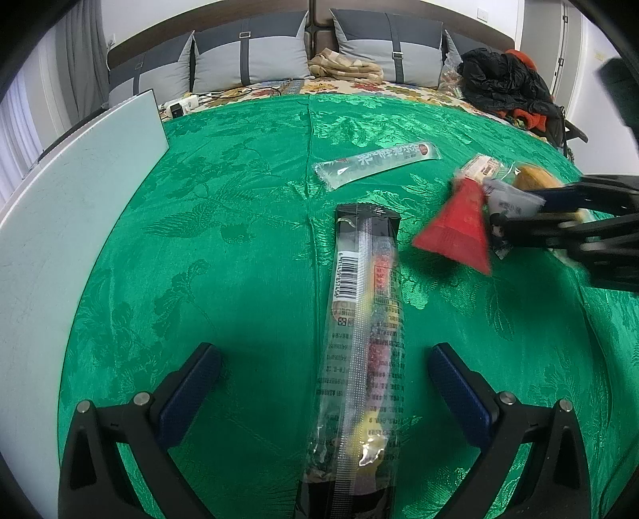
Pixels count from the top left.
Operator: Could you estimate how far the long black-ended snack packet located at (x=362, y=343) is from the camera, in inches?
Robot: Maybe 4.0 inches.
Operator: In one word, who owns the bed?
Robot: I can't tell from the photo.
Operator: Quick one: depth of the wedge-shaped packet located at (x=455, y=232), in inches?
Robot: Around 4.7 inches.
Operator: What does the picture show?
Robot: A gripper's open jaws reach toward a long clear packet on a green cloth spread over a bed, with other small packets and pillows beyond.
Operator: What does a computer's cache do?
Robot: It keeps frequently used data close at hand so it can be accessed faster.
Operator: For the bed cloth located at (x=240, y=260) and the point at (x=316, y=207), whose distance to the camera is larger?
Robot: That would be the point at (x=316, y=207).
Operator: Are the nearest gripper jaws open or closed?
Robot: Open
